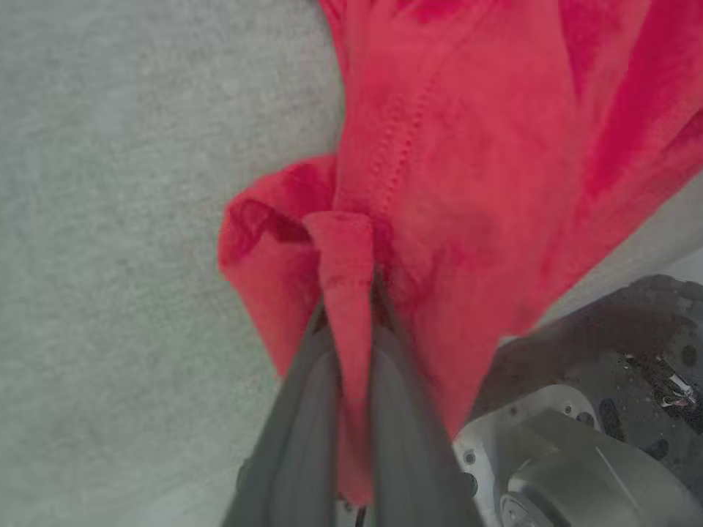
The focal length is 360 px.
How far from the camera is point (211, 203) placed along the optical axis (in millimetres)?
118

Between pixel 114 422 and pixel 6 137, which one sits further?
pixel 114 422

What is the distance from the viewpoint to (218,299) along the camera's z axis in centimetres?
12.7

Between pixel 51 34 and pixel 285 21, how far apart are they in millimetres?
70

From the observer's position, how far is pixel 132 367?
0.414ft

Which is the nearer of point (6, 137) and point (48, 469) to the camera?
point (6, 137)

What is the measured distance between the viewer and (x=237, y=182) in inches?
4.63

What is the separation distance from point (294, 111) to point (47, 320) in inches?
4.09

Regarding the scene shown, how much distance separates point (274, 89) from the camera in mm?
116

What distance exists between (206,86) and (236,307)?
74 millimetres

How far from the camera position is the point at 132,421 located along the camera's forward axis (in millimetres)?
132

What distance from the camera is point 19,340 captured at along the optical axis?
4.49 inches

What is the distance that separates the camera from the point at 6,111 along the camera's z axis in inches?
4.10

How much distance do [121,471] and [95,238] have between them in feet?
0.293

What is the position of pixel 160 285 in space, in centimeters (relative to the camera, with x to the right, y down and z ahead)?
(-6.3, 0.7, 12.0)

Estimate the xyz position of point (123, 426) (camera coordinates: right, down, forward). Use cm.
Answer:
(-8.3, 5.9, 13.1)

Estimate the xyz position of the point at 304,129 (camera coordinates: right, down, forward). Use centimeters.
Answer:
(-1.6, -4.5, 12.0)

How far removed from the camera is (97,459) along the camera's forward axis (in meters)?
0.132

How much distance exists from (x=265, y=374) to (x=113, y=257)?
66mm
